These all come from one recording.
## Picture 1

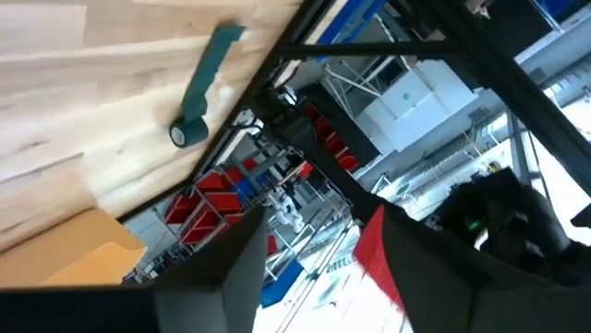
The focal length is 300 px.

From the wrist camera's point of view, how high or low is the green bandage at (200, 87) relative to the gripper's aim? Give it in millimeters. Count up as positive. 11
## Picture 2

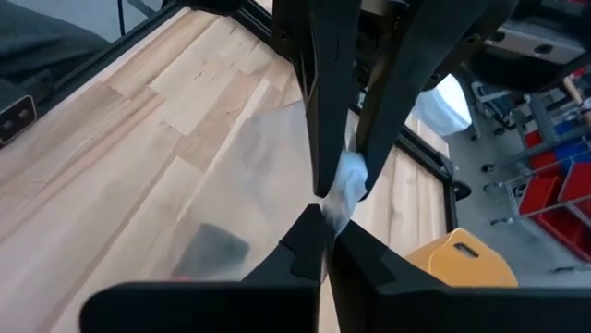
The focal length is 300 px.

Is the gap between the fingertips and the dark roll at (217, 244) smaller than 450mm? yep
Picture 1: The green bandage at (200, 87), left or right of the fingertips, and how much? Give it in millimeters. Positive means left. 164
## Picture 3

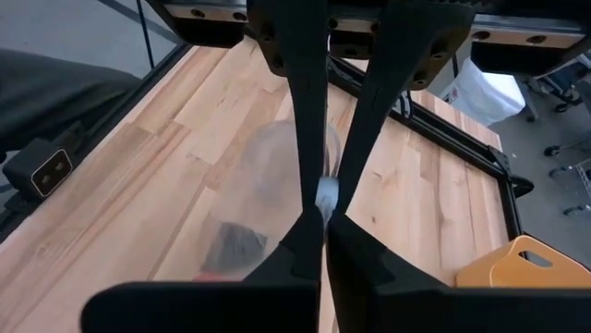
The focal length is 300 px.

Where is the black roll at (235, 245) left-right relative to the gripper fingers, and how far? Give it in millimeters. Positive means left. 88
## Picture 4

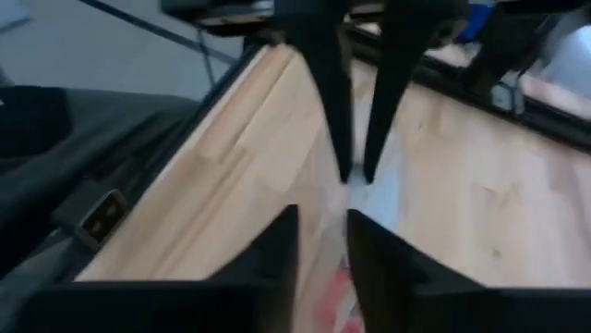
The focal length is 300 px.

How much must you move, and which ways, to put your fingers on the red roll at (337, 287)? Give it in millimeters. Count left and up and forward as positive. [-29, -163, 145]
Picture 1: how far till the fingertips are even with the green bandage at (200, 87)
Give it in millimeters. 389
